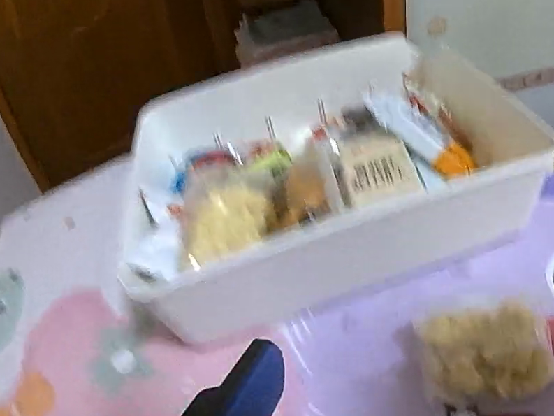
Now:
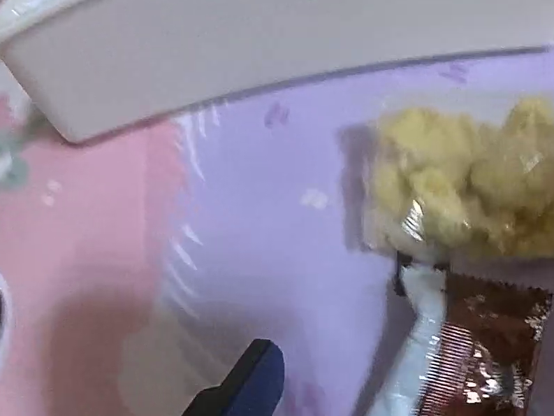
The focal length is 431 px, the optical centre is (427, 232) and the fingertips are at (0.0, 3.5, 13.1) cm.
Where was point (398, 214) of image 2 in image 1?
[442, 384]
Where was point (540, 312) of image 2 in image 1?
out of view
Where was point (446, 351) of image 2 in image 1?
out of view
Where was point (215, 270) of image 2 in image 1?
out of view
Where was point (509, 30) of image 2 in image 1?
[491, 230]
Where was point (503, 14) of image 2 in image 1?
[485, 229]
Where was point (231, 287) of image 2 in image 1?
out of view
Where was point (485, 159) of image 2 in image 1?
[488, 343]
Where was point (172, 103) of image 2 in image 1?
[273, 321]
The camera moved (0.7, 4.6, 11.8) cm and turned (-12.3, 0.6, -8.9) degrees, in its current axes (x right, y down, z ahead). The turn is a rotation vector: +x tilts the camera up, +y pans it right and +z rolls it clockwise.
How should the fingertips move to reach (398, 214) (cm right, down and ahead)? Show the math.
In image 1: (442, 384)
Lens distortion: too large to triangulate
Depth by eye ≈ 15.4 cm
Right of the camera = (x - centre x) × depth / focal length = (398 - 427) × 15.4 / 431 = -1.0 cm
Down from the camera = (y - centre y) × depth / focal length = (214 - 232) × 15.4 / 431 = -0.6 cm
From the fingertips = (right, down, depth) - fingertips = (-1.0, -0.6, 15.4) - (0.0, 3.5, 13.1) = (-1.0, -4.1, 2.3) cm
Is that point where the fingertips would close? no
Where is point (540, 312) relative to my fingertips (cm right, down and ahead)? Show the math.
In image 1: out of view, so can't triangulate
Depth by eye ≈ 14.0 cm
Right of the camera ≈ 3.8 cm
Down from the camera ≈ 2.7 cm
From the fingertips = (right, down, depth) - fingertips = (3.8, 2.7, 14.0) - (0.0, 3.5, 13.1) = (3.8, -0.8, 0.9) cm
Is that point where the fingertips would close? maybe
